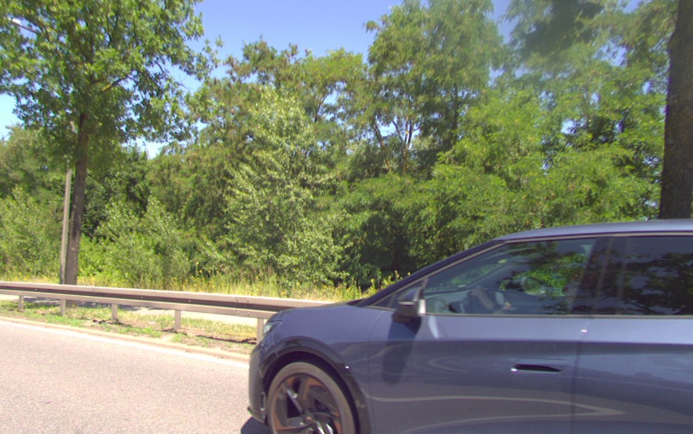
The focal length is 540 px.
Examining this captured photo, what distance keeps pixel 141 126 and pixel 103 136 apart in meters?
1.01

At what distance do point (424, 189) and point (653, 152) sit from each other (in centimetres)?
684

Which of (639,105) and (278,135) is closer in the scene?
(639,105)

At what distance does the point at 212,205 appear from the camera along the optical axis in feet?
104

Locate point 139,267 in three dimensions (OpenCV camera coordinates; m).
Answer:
(-8.54, 2.01, 21.49)

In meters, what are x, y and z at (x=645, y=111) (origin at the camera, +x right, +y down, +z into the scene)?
(9.01, -3.08, 17.83)

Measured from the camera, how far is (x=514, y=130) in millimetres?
17521

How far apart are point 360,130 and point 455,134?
5890 millimetres

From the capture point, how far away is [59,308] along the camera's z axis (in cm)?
1329

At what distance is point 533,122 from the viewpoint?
704 inches

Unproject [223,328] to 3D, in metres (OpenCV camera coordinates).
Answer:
(-2.27, 2.01, 9.79)

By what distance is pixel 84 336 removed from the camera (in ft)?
29.9

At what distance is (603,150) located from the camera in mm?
15280

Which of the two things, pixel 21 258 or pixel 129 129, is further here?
pixel 21 258

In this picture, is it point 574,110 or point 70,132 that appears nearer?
point 70,132

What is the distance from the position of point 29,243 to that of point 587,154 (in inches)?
1006

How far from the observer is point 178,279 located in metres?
19.8

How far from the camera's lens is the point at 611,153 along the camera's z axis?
15.1 meters

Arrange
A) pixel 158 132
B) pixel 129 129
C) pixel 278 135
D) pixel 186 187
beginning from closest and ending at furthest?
pixel 129 129 → pixel 158 132 → pixel 278 135 → pixel 186 187

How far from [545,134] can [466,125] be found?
2.89 m

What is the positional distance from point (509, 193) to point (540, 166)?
2.49 meters

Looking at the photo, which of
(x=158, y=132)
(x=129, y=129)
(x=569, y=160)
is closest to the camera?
(x=129, y=129)

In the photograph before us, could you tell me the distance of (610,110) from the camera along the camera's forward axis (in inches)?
642
